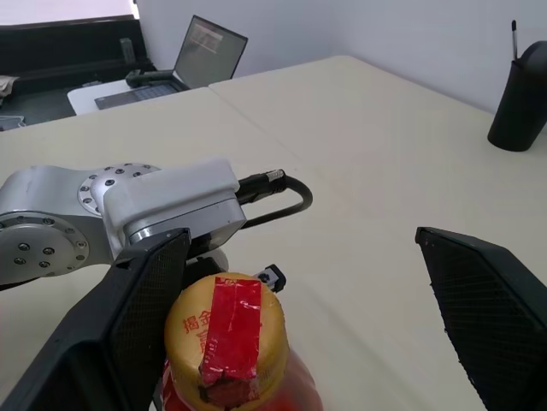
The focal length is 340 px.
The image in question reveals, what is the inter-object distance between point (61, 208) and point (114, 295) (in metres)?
0.15

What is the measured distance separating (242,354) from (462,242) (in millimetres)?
59

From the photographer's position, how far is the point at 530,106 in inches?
19.48

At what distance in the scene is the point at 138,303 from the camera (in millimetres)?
68

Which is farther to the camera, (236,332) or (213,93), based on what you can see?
(213,93)

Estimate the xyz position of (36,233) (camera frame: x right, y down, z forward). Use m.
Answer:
(-0.128, 0.016, 0.182)

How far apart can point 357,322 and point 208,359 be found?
0.26m

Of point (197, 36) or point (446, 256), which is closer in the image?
point (446, 256)

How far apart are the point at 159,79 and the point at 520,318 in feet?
3.81

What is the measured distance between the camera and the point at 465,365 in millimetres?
79

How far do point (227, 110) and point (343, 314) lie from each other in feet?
1.48

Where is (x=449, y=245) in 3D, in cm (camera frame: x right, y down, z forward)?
(4.6, 1.0, 8.6)

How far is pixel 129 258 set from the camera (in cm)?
7.6

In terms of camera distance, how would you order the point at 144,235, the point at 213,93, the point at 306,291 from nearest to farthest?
the point at 144,235 → the point at 306,291 → the point at 213,93

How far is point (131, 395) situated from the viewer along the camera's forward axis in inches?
2.55

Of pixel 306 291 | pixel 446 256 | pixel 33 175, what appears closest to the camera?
pixel 446 256

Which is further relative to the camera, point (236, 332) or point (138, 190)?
point (138, 190)

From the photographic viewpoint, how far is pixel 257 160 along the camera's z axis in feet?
1.66

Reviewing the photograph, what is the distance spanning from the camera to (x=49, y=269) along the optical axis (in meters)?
0.20

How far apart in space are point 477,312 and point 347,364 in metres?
0.23

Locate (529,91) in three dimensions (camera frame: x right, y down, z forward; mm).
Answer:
(375, -165, 487)

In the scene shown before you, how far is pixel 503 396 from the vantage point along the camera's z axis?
6.6 cm

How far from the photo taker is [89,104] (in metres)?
1.00
